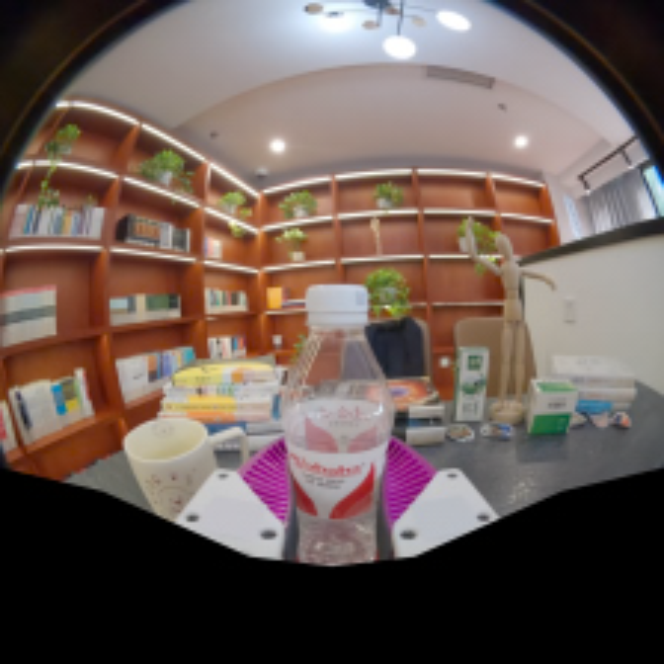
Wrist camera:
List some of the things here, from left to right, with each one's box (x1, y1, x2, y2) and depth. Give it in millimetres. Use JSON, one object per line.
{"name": "white mug", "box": [124, 418, 219, 522], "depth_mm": 148}
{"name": "green potted plant", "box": [139, 148, 193, 193], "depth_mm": 1122}
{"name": "green potted plant", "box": [219, 193, 246, 213], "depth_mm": 1986}
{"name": "green potted plant", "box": [228, 222, 246, 240], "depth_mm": 2029}
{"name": "purple basket", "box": [240, 439, 436, 528], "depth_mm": 100}
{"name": "green potted plant", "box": [276, 228, 308, 261], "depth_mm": 2379}
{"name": "green potted plant", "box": [279, 190, 317, 219], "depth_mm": 2264}
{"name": "green potted plant", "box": [365, 267, 409, 317], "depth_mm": 2185}
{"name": "chair", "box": [365, 317, 433, 379], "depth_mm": 1008}
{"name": "green potted plant", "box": [374, 181, 403, 210], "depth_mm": 2130}
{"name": "chair", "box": [454, 317, 537, 397], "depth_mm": 934}
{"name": "green white box", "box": [454, 347, 489, 421], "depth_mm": 392}
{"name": "green potted plant", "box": [456, 216, 498, 276], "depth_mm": 1951}
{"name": "wooden mannequin figure", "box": [465, 222, 554, 424], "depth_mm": 359}

